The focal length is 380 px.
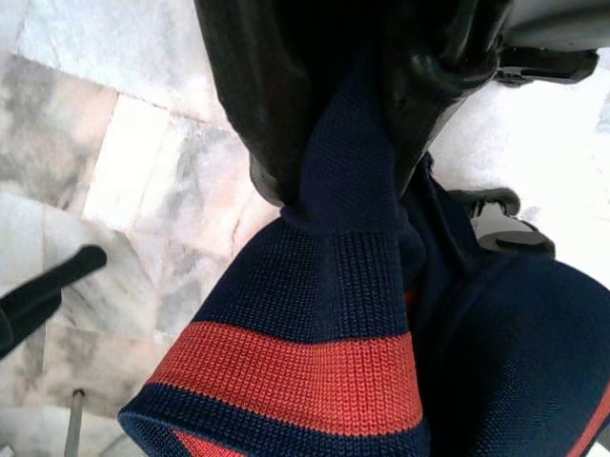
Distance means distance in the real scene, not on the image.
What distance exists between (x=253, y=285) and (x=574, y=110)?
724 millimetres

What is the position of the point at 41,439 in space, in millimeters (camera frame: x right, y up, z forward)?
(-749, -579, 1076)

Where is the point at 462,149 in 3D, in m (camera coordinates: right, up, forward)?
(0.274, 0.151, 0.653)

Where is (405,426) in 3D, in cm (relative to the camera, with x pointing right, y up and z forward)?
(1.7, -3.2, 6.4)

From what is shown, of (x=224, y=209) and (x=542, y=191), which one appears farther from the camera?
(x=224, y=209)

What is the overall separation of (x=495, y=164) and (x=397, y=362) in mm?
681

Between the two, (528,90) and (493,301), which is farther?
(528,90)

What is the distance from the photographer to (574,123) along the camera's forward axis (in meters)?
0.613

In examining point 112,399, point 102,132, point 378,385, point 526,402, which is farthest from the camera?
point 112,399

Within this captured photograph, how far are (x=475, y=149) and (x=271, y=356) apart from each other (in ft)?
2.211

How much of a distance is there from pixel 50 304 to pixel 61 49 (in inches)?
19.05

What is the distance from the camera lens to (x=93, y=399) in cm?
100.3

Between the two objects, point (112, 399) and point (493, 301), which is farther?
point (112, 399)

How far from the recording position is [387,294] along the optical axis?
6.4 centimetres

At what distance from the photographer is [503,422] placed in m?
0.084

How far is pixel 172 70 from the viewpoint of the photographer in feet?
2.265

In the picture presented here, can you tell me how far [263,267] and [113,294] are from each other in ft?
2.992

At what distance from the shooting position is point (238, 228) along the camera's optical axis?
30.79 inches

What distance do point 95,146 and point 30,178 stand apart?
0.591ft

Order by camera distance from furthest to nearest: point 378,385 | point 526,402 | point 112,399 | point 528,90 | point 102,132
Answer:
point 112,399, point 102,132, point 528,90, point 526,402, point 378,385

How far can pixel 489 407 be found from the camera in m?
0.083

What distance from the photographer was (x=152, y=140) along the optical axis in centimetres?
73.8

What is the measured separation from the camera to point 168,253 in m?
0.820
